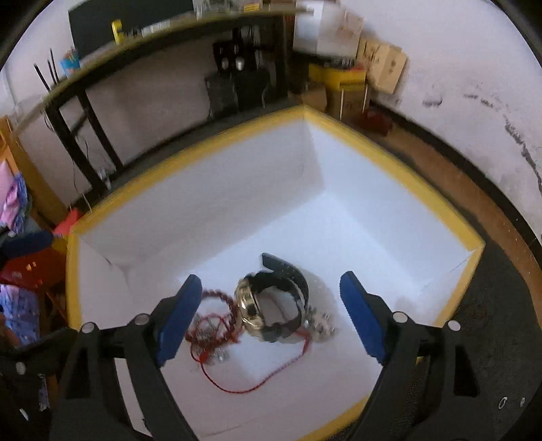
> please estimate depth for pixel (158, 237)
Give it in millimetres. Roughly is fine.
Pixel (158, 237) sits about 231 mm away.
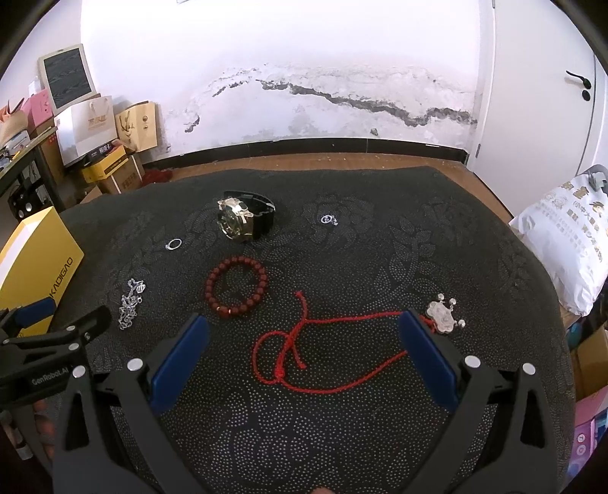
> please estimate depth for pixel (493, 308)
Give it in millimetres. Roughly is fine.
Pixel (493, 308) sits about 173 mm away.
